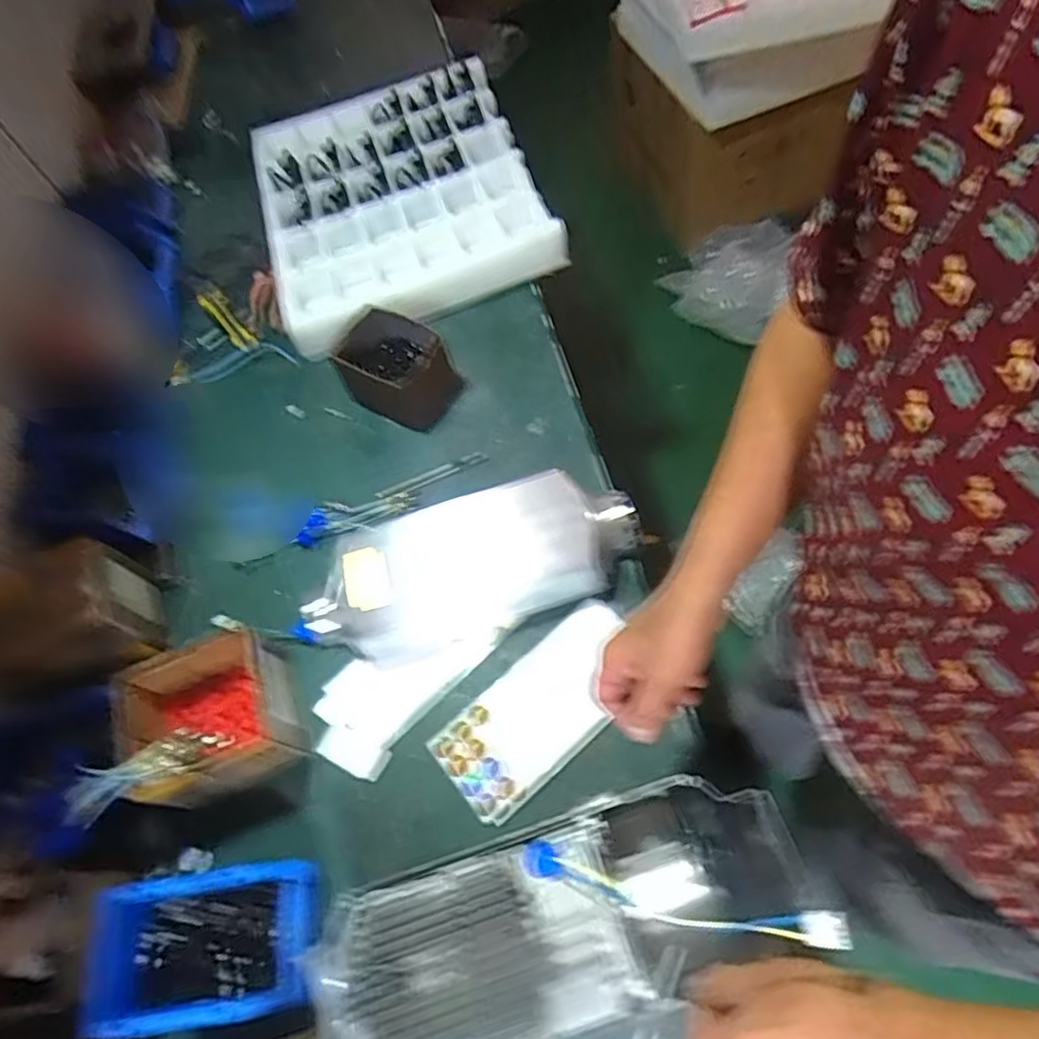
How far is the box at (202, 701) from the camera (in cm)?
70.2
